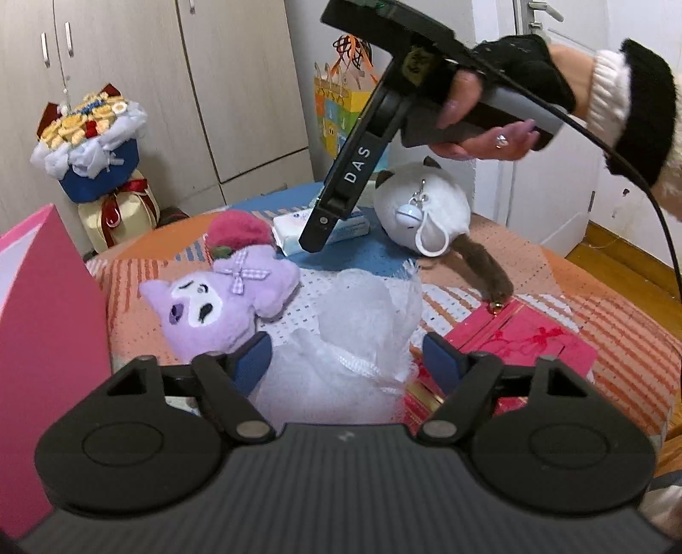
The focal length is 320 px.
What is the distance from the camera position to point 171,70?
25.95 inches

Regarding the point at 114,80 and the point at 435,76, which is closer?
the point at 435,76

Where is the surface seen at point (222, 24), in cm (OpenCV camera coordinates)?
(-35.2, -69.3, 67.9)

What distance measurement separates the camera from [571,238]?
110.5cm

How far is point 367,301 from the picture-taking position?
5.09 inches

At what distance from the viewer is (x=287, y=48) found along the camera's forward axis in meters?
0.846

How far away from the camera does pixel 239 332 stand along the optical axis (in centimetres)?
17.5

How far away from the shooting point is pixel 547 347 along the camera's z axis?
0.537 ft

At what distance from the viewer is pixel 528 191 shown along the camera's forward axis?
723mm

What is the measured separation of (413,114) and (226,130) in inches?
32.75

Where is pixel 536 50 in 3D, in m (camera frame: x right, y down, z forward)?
(0.138, -0.153, 0.159)

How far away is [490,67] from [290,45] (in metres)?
0.952

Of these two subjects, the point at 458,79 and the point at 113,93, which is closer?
the point at 458,79

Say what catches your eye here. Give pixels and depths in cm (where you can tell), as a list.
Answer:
- gingham bow [238, 274]: 19.6 cm
- white gauzy mesh pouch [358, 336]
- white round plush cat [422, 209]: 22.0 cm
- patchwork-covered worktop [596, 307]: 18.3 cm

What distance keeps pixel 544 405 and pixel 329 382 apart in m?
0.079

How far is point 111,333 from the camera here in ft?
0.711

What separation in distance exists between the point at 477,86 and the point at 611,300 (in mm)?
194

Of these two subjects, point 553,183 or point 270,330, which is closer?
point 270,330
